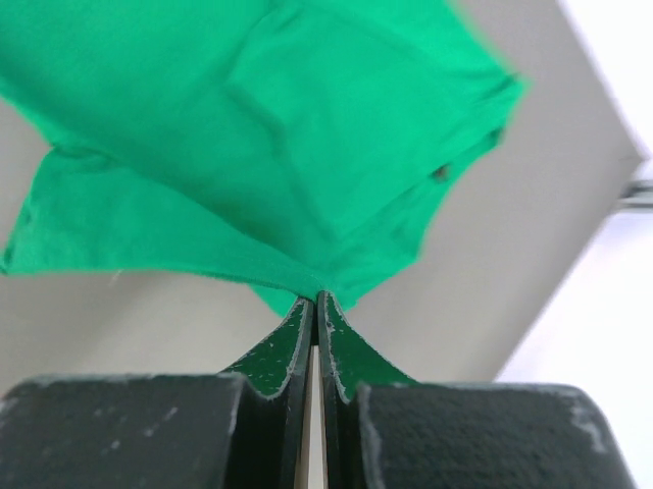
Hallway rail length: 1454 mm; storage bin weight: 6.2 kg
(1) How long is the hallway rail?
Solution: The hallway rail is 1454 mm long.
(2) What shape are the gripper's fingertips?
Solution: They taper to a narrow point where they meet.
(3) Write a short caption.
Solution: A robot gripper at the edge of a green cloth.
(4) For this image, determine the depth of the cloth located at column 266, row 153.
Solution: 11.6 inches
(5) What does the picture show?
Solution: A dark two-fingered gripper is positioned at the edge of a crumpled green cloth lying on a pale grey surface.
